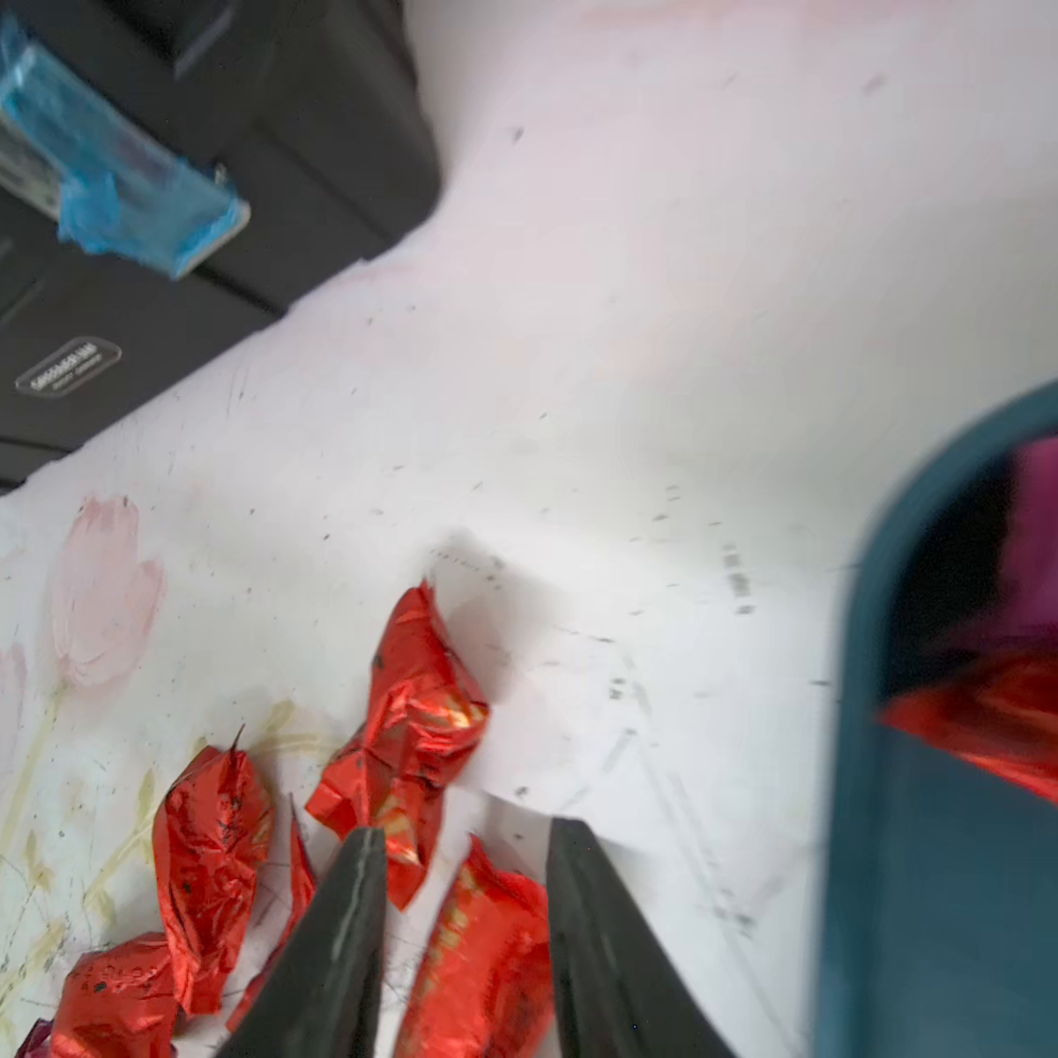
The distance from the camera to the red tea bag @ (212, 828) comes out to two hundred thirty-five millimetres.
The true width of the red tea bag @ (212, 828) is forty-one millimetres.
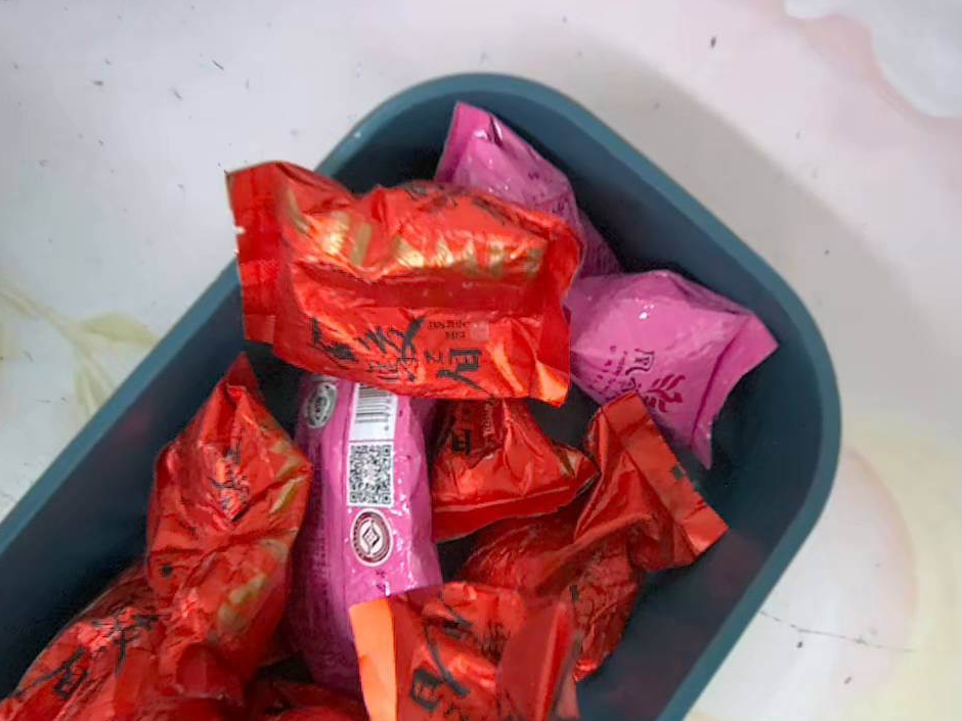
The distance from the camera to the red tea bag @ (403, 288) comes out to one hundred eighty-two millimetres.
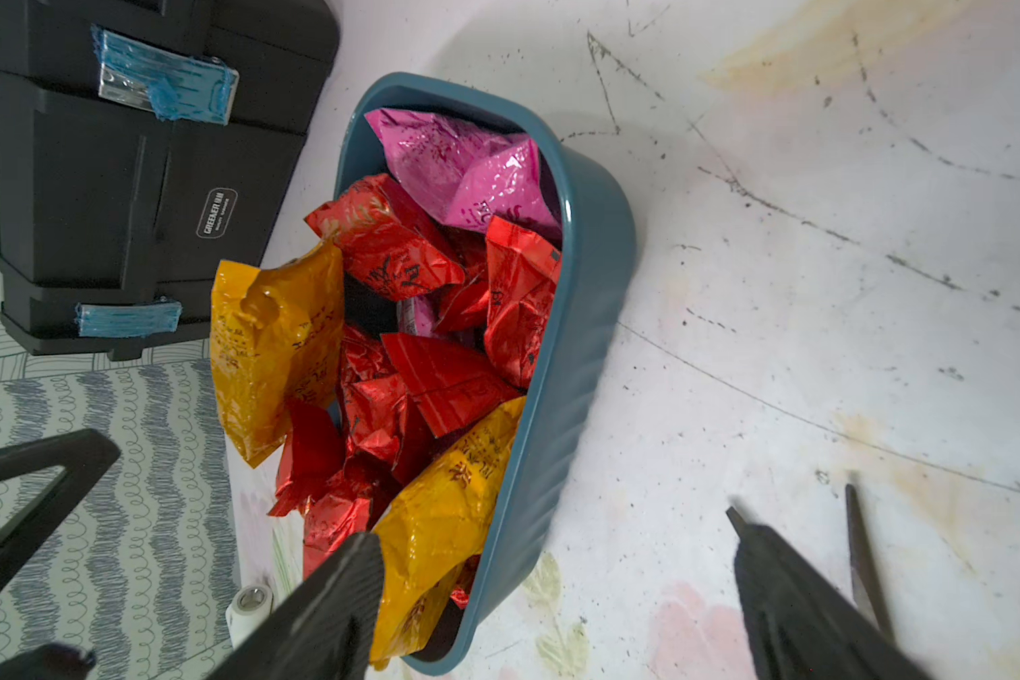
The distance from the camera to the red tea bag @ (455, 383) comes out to one hundred ninety-eight millimetres.
